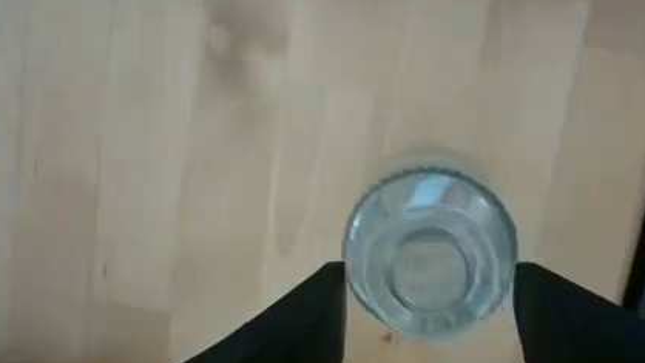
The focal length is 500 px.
Distance between the point at (599, 47) and the point at (212, 189) please
Options: 8.2 inches | 3.9 inches
8.2 inches

Depth estimate for the point at (616, 71), please.
Options: 18.1 inches | 9.0 inches
9.0 inches

Is the point at (599, 47) further back in the scene than the point at (124, 139)?
Options: Yes | No
No

The point at (554, 91) or the point at (40, 206), which one's closer?
Options: the point at (554, 91) | the point at (40, 206)
the point at (554, 91)

